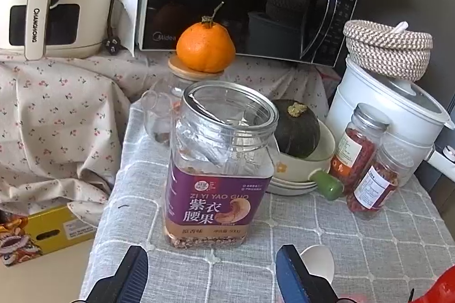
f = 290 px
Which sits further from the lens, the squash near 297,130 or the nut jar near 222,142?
The squash.

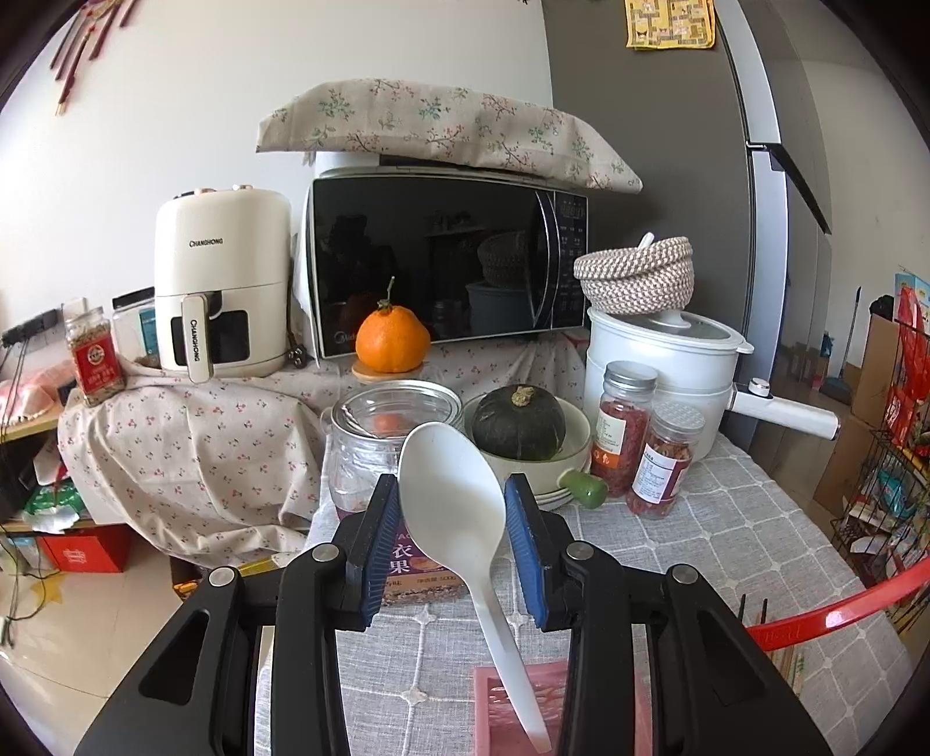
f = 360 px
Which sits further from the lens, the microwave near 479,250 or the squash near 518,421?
The microwave.

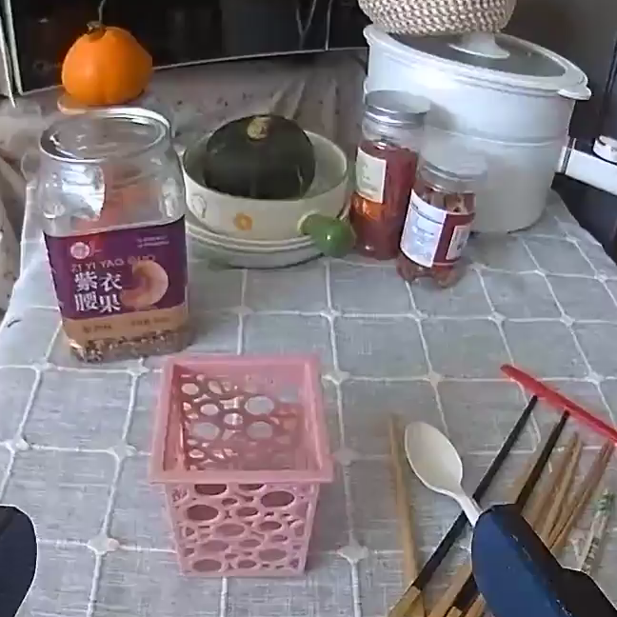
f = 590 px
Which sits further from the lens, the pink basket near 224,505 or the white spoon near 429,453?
The white spoon.

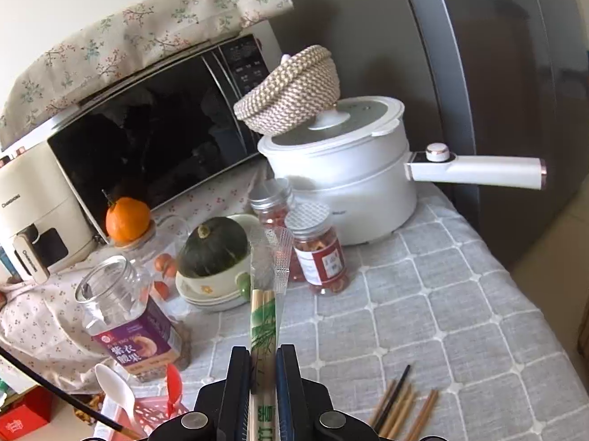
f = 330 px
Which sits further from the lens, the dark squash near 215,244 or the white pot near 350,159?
The dark squash.

